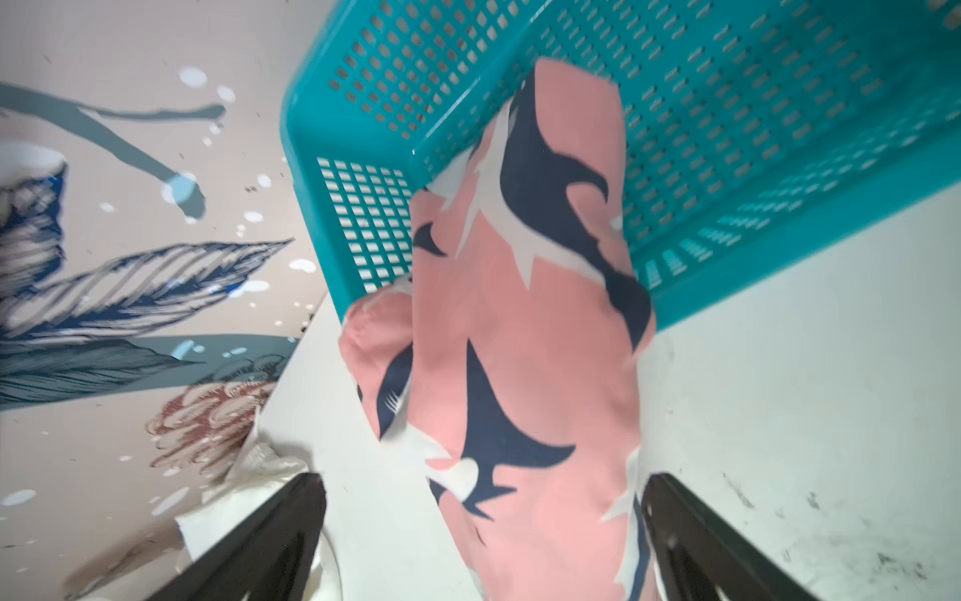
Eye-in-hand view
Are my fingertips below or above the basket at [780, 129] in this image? Below.
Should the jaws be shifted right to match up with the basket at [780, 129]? Yes.
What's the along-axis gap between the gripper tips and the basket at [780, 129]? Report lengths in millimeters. 147
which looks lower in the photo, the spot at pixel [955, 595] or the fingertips The spot at pixel [955, 595].
